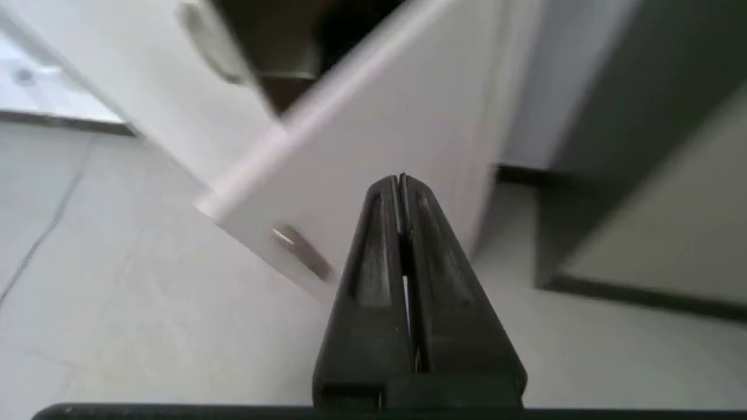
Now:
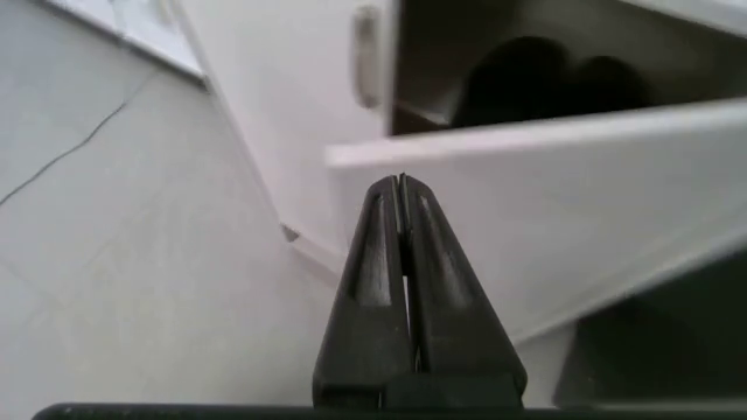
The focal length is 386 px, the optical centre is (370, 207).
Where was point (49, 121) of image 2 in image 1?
[15, 215]
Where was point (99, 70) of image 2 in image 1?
[44, 153]
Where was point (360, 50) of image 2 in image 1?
[198, 39]
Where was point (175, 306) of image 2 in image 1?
[185, 333]
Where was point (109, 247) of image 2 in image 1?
[109, 305]
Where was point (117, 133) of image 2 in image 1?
[80, 203]
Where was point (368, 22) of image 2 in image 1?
[192, 14]
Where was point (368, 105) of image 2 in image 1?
[234, 81]
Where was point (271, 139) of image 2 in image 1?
[192, 148]
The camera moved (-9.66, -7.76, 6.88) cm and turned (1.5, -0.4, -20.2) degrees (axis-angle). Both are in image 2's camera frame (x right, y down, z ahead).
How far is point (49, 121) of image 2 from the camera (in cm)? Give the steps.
In image 1: (15, 215)
Lens distortion: small
With the camera's turn undone = (15, 215) rotated by (-1.5, 0.4, 20.2) degrees = (38, 103)
Parallax in y = 103 - 121 = -18 px
Pixels from centre = 103 - 207 = -104 px
Depth = (focal length * move down - pixels from centre * move ahead) / parallax = (386 * (-7.76) - (-104) * 6.88) / (-18) = (-2995.36 - (-715.52)) / (-18) = -2279.84 / (-18) = 126.7 cm
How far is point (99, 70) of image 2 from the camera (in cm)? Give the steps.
In image 1: (44, 153)
Lens distortion: small
With the camera's turn undone = (44, 153) rotated by (-1.5, 0.4, 20.2) degrees = (87, 56)
Parallax in y = 56 - 70 = -14 px
Pixels from centre = 56 - 207 = -151 px
Depth = (focal length * move down - pixels from centre * move ahead) / parallax = (386 * (-7.76) - (-151) * 6.88) / (-14) = (-2995.36 - (-1038.88)) / (-14) = -1956.48 / (-14) = 139.7 cm
